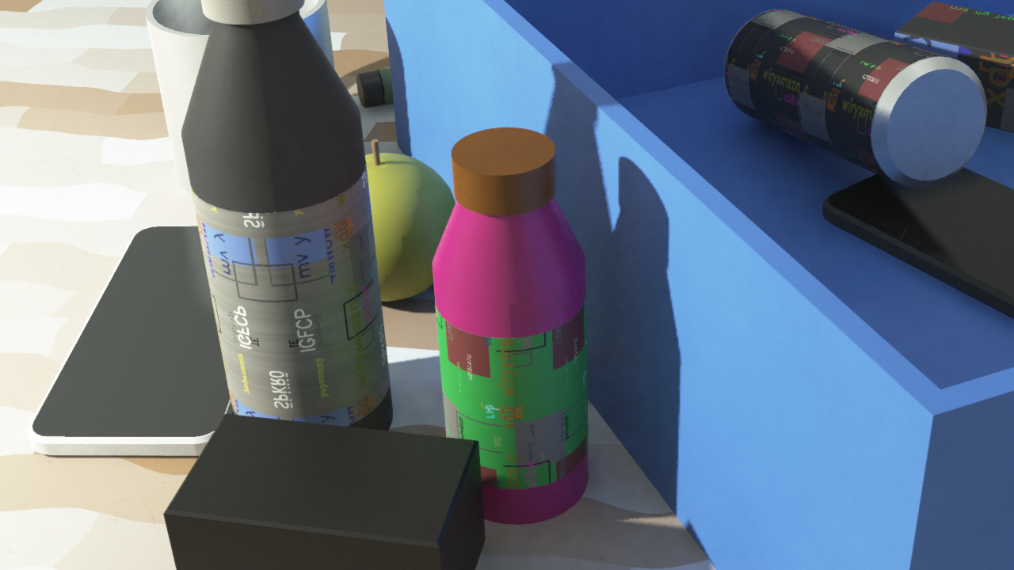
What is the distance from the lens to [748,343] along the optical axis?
14.61 inches

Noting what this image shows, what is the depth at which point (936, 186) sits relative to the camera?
1.965ft

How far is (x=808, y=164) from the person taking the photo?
25.10 inches

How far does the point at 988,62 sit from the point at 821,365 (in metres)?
0.363

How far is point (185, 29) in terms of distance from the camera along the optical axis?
65.4 cm

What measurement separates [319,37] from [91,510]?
24.7cm

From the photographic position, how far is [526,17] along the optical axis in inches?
26.03

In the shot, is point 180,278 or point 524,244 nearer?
point 524,244

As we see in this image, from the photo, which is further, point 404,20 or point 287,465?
point 404,20

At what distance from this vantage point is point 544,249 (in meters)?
0.403

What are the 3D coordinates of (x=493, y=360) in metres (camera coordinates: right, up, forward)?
(-0.004, -0.022, 0.414)

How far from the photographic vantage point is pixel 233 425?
43.1 cm

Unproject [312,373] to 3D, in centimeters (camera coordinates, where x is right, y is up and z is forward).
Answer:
(-6.3, -2.9, 45.5)

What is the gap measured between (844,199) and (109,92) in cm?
39.1

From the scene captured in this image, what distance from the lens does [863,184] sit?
0.603 meters

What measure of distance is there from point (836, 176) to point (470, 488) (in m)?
0.285

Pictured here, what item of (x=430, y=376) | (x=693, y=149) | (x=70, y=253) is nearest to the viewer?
(x=430, y=376)

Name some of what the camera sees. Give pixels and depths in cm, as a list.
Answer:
- can (858,96): 55.8 cm
- phone (142,360): 52.0 cm
